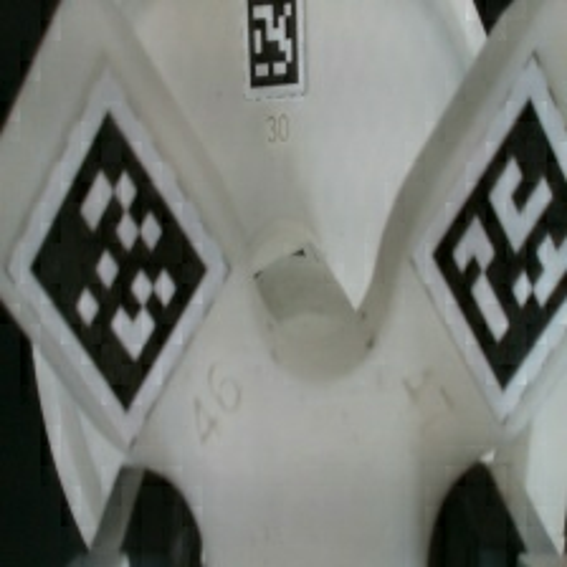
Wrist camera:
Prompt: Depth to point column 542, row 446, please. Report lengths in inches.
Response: I'd estimate 6.8 inches.

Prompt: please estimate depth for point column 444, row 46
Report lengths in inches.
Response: About 6.6 inches from the camera.

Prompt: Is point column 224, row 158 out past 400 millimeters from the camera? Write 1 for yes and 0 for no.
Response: 0

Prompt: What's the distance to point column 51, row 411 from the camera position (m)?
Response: I'd say 0.164 meters.

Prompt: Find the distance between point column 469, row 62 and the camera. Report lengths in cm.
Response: Approximately 16.4 centimeters.

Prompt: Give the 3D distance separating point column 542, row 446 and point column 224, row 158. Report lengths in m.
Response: Estimated: 0.153 meters.

